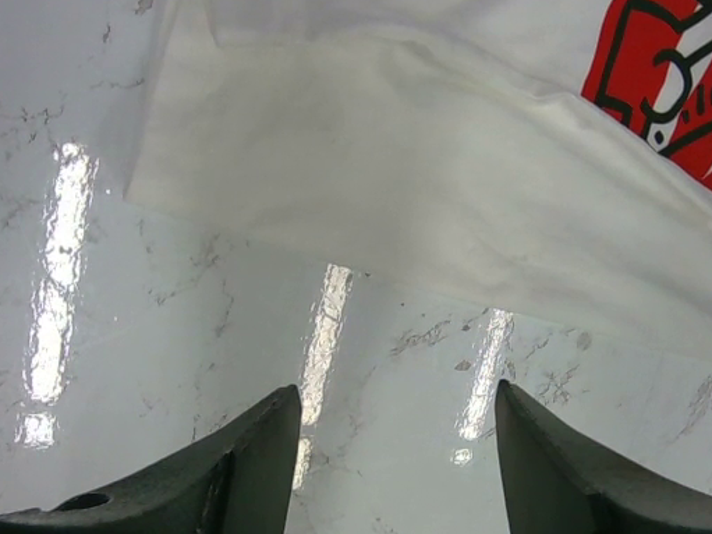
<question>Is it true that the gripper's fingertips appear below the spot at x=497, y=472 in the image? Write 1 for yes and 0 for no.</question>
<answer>0</answer>
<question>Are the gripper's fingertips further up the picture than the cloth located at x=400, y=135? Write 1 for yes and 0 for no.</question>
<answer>0</answer>
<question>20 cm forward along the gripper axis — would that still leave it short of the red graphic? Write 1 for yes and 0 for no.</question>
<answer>1</answer>
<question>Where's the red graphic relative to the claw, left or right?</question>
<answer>right</answer>
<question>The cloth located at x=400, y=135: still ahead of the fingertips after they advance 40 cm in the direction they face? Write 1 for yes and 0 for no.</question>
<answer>0</answer>
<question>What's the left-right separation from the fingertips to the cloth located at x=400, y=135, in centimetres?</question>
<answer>right 0.2 cm</answer>
